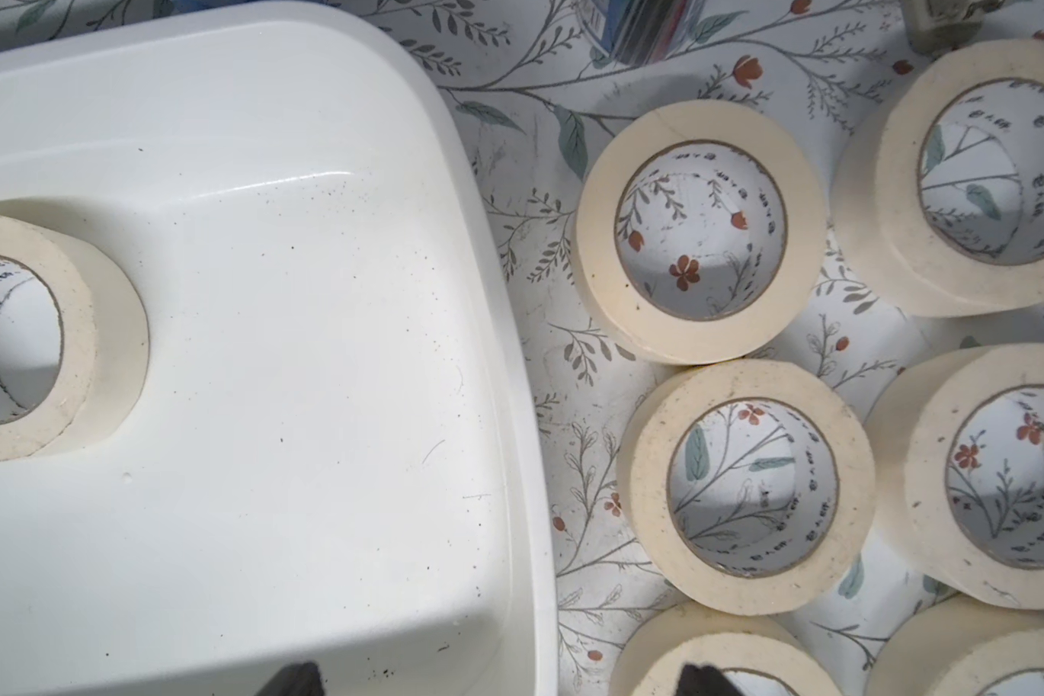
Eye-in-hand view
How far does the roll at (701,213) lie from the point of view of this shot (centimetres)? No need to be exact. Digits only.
28
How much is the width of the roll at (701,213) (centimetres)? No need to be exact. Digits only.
12
